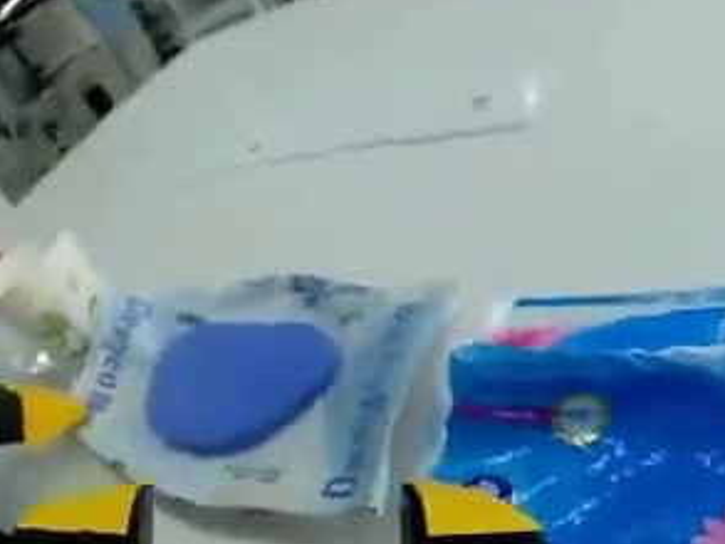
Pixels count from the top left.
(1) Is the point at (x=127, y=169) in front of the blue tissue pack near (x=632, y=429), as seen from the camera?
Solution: No.
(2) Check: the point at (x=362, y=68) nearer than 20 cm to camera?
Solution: No.
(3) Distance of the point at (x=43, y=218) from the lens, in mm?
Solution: 584 mm.
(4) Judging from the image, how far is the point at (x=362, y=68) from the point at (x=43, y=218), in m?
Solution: 0.44 m.
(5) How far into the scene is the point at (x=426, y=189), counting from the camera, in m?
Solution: 0.31 m.
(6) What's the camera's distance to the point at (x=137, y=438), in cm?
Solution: 23 cm.
